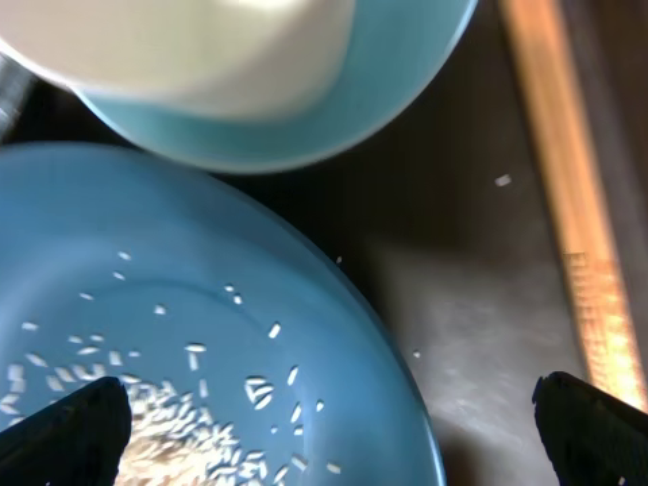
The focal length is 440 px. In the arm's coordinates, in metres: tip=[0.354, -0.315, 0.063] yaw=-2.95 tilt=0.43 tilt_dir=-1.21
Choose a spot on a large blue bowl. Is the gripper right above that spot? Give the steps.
Large blue bowl: pixel (18, 223)
Spot straight below the gripper: (337, 344)
Gap right in the picture ≈ -0.111 m
Gap up in the picture ≈ 0.039 m
Picture right, in the arm's axes = (cos(yaw), sin(yaw)) = (cos(-2.95), sin(-2.95)) = (-0.982, -0.190)
Picture up, in the arm's axes = (-sin(yaw), cos(yaw)) = (0.190, -0.982)
Move = gap right × picture right + gap up × picture up = -0.111 × (-0.982, -0.190) + 0.039 × (0.190, -0.982) = (0.116, -0.017) m
Goal = tip + move = (0.354, -0.315) + (0.116, -0.017) = (0.470, -0.332) m
Distance to move = √(0.116² + (-0.017)²) = 0.117 m
Lined up (within 0.02 m)? 0.117 ≥ 0.02, so no
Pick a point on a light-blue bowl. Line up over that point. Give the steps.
Light-blue bowl: pixel (408, 31)
Spot straight below the gripper: (337, 344)
Gap right in the picture ≈ 0.021 m
Gap up in the picture ≈ 0.099 m
Picture right, in the arm's axes = (cos(yaw), sin(yaw)) = (cos(-2.95), sin(-2.95)) = (-0.982, -0.190)
Picture up, in the arm's axes = (-sin(yaw), cos(yaw)) = (0.190, -0.982)
Move = gap right × picture right + gap up × picture up = 0.021 × (-0.982, -0.190) + 0.099 × (0.190, -0.982) = (-0.002, -0.101) m
Goal = tip + move = (0.354, -0.315) + (-0.002, -0.101) = (0.352, -0.416) m
Distance to move = √((-0.002)² + (-0.101)²) = 0.101 m
Lined up before moving (within 0.02 m)? 0.101 ≥ 0.02, so no
